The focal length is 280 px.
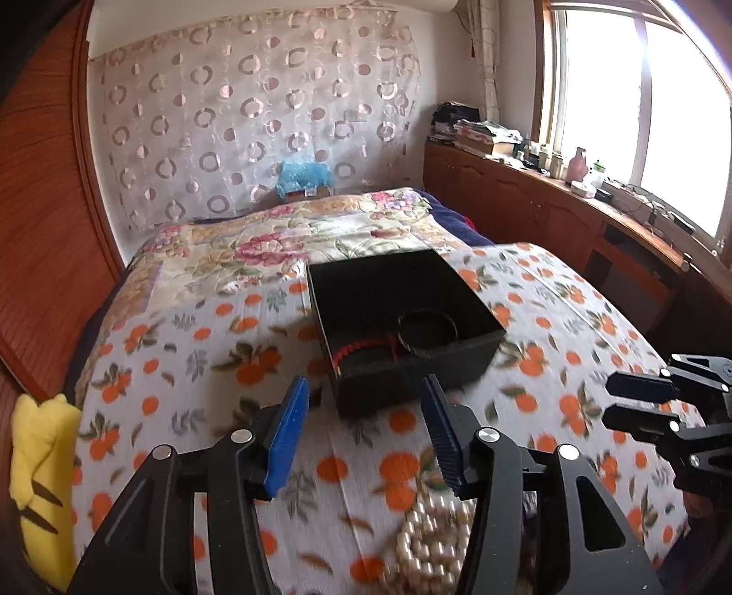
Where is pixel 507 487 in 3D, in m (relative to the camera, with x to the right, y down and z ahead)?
(0.033, 0.041, 0.051)

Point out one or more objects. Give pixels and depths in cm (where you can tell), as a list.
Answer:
- black open box [403,321]: 26.3 cm
- wooden counter [595,215]: 90.2 cm
- yellow plush toy [41,467]
- red cord bracelet [362,350]
- floral quilt [275,238]: 105.0 cm
- pearl strand [430,545]

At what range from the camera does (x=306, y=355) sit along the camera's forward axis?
0.796ft

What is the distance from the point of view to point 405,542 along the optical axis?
128mm

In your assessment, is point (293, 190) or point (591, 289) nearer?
point (591, 289)

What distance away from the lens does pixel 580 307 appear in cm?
30.0

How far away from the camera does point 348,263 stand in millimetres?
256

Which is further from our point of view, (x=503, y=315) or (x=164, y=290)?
(x=164, y=290)

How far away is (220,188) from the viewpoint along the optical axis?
1.62 m

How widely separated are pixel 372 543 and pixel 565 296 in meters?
0.37

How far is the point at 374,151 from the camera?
183.1 centimetres

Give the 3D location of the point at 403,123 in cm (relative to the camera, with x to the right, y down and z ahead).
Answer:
(28.1, -140.3, 175.6)

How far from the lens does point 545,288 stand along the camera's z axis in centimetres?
32.9

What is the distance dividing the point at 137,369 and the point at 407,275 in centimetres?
29.8

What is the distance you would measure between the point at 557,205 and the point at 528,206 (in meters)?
0.19

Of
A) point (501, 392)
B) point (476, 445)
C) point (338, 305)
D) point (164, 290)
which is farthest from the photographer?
point (164, 290)

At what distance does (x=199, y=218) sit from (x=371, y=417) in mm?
2034

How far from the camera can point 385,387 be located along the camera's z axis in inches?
7.02
